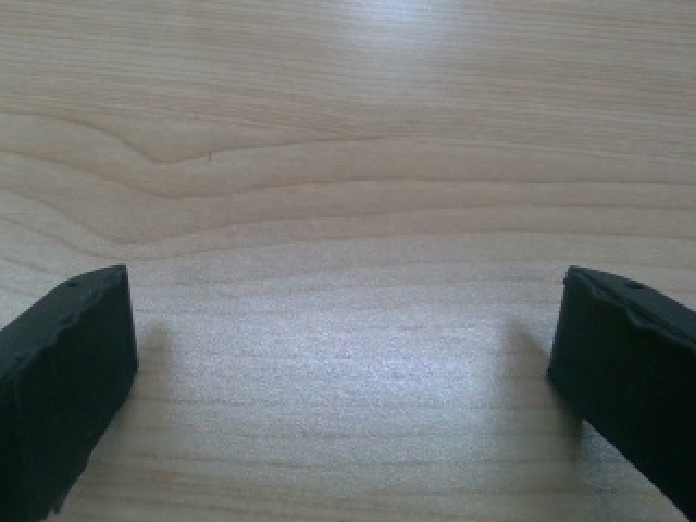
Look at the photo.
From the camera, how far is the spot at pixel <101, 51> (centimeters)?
14.9 centimeters from the camera.
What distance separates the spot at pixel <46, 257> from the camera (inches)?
Maybe 4.5 inches.
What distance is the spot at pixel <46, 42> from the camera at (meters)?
About 0.149 meters from the camera.
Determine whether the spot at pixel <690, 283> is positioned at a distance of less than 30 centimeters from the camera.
yes
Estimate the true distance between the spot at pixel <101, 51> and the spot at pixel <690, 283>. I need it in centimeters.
Roughly 18.5 centimeters in a straight line.
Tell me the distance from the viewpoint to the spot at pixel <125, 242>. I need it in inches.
It's 4.6 inches away.
